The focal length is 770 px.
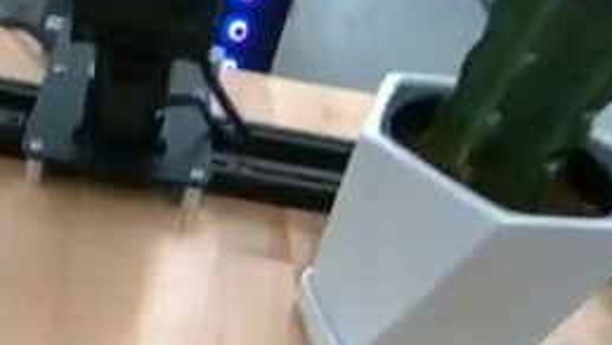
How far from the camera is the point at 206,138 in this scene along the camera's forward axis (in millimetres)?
537

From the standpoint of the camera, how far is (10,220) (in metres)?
0.446

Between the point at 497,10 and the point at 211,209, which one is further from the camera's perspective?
the point at 211,209

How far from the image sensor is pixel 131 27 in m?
0.449

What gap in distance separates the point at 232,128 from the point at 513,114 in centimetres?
24.6

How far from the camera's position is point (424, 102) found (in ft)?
1.397

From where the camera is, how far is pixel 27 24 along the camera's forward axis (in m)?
0.644

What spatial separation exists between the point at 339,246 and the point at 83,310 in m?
0.141

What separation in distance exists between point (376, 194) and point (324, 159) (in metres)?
0.209

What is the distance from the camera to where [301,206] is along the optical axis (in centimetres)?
54.7

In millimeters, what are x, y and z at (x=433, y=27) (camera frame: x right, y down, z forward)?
(465, -552, 3246)

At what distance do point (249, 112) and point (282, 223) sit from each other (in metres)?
0.140

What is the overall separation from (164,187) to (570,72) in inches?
10.58

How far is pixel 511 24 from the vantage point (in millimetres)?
356

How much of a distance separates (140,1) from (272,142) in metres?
0.164

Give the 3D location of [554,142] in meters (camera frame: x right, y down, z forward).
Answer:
(0.102, -0.011, 0.363)

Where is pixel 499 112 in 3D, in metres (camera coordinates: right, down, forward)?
(0.080, -0.024, 0.361)

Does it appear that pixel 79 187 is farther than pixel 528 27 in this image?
Yes

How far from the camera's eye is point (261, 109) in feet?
2.117

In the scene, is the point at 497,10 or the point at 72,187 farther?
the point at 72,187

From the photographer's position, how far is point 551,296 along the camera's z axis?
0.371 meters
